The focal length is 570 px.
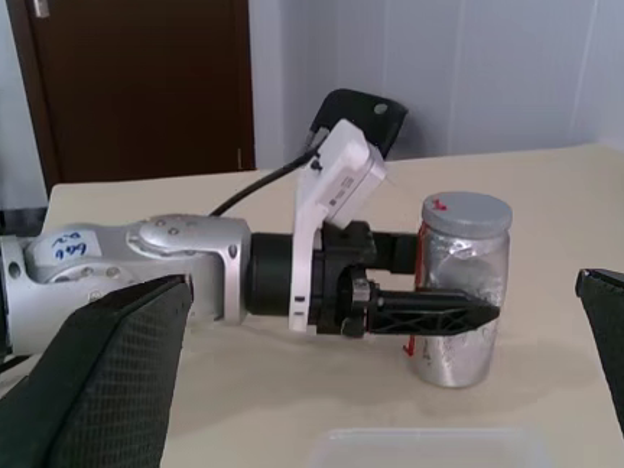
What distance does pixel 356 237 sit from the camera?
30.7 cm

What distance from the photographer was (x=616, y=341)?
88 millimetres

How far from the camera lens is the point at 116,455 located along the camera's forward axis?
2.73 inches

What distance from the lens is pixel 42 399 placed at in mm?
63

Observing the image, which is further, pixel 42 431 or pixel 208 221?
pixel 208 221

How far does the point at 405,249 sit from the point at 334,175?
84 millimetres

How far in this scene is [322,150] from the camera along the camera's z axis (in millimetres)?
299

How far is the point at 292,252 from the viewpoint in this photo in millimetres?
298

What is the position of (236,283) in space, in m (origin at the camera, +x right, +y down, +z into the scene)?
(-0.039, 0.026, 0.295)

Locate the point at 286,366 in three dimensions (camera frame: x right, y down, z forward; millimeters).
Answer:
(-16, 83, 356)

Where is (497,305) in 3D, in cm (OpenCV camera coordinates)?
(10.7, 4.1, 32.3)

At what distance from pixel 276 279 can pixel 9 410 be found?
0.769 feet

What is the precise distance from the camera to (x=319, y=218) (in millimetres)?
292

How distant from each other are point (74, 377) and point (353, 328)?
9.29 inches

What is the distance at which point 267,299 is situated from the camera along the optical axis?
11.80 inches

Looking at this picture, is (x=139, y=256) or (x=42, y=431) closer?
(x=42, y=431)

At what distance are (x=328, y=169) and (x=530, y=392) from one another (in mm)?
184

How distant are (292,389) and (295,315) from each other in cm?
6.4

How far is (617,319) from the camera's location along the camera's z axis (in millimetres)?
87
